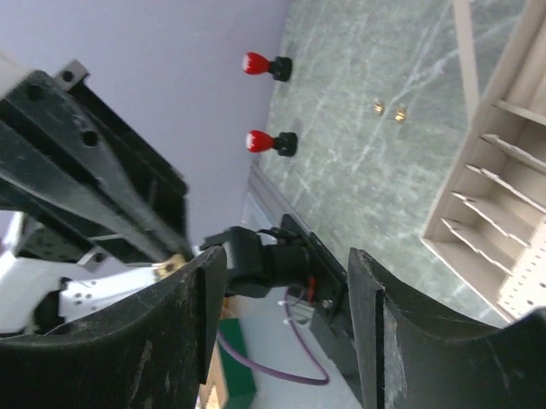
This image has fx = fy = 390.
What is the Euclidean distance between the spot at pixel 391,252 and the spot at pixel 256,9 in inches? ~19.2 inches
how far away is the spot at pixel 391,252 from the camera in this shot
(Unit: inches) ~16.5 inches
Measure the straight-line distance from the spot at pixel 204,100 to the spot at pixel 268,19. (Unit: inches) ~7.1 inches
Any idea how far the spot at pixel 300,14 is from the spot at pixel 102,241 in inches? ~21.4 inches
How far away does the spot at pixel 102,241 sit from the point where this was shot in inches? ~8.6 inches
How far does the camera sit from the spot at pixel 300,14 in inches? ~24.8 inches
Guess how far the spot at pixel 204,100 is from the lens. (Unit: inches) ~28.2 inches
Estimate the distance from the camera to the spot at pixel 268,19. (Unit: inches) ~27.0 inches
